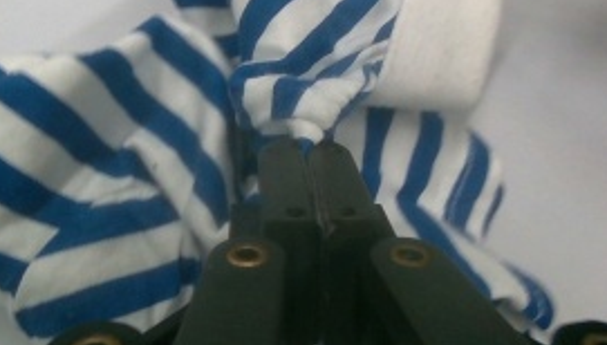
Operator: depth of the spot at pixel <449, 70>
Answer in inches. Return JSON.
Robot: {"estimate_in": 5.2}
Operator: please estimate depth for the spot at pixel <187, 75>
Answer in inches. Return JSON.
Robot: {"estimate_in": 5.1}
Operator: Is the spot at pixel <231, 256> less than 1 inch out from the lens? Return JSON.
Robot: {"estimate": false}
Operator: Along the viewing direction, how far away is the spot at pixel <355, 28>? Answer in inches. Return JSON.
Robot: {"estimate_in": 5.6}
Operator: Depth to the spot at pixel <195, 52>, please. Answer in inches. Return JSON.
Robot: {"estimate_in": 5.3}
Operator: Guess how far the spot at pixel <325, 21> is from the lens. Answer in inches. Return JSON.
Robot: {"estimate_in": 5.6}
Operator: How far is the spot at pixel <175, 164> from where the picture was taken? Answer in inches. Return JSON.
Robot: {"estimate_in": 4.7}
